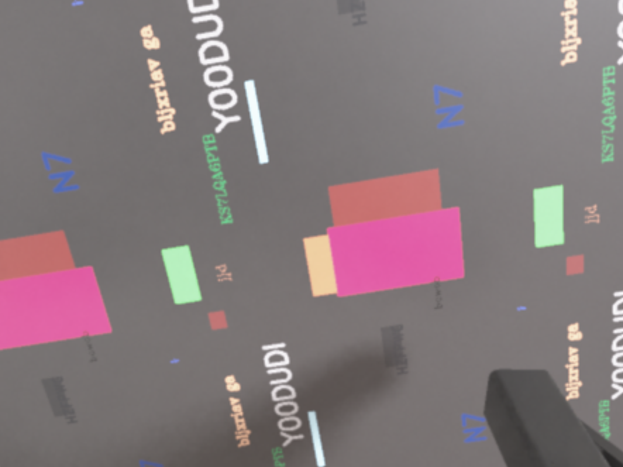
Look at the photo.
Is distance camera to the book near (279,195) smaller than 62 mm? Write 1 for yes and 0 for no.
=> 0
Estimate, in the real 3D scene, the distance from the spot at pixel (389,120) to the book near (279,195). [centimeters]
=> 2.4 cm
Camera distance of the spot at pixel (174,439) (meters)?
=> 0.138 m
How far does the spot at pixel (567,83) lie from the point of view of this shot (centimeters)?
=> 11.2 cm
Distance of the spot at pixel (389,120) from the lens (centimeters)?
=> 11.3 cm
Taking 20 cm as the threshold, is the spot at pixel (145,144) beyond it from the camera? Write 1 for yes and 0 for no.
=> 0
